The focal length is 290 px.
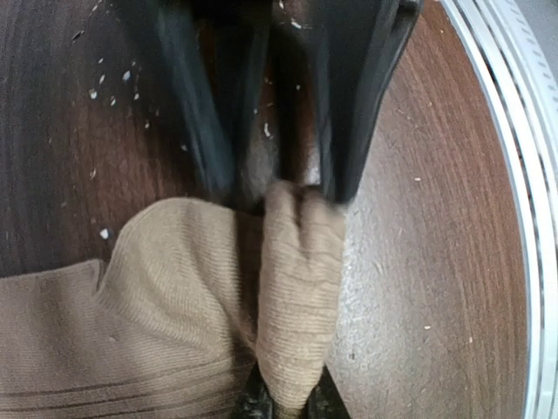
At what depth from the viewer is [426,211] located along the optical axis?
11.7 cm

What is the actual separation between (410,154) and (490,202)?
5.7 centimetres

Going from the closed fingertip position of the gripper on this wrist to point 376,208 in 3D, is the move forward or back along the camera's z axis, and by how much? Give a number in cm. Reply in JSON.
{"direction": "forward", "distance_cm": 1.8}

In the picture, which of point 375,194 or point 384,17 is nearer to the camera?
point 384,17

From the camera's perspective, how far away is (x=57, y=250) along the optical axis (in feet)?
0.271

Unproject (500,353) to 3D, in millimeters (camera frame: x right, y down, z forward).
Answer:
(121, 77, 123)

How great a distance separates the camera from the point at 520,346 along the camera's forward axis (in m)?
0.128

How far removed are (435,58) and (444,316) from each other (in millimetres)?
133

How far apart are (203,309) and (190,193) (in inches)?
1.53

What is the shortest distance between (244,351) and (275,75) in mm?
103

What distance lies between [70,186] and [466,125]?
7.15 inches

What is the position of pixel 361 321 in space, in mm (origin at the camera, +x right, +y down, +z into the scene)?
(29, 40, 106)

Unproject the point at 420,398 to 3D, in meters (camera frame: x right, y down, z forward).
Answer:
(0.062, 0.084, 0.109)

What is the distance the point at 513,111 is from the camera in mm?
142

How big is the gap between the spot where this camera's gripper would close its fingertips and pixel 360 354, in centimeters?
3.0

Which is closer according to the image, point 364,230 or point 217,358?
point 217,358

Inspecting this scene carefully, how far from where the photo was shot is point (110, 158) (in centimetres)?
9.0

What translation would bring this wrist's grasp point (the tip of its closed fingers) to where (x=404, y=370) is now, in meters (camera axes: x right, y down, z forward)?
(0.050, 0.013, 0.015)

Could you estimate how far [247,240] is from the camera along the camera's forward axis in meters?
0.095

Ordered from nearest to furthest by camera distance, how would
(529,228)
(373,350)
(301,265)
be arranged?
(301,265)
(373,350)
(529,228)

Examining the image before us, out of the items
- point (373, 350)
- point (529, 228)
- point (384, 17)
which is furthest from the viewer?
point (529, 228)

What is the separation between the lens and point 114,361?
0.268 feet

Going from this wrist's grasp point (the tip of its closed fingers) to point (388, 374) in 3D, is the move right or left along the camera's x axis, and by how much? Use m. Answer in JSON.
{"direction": "right", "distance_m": 0.042}

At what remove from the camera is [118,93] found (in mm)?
93

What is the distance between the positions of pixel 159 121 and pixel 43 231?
0.198 feet

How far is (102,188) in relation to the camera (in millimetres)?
89
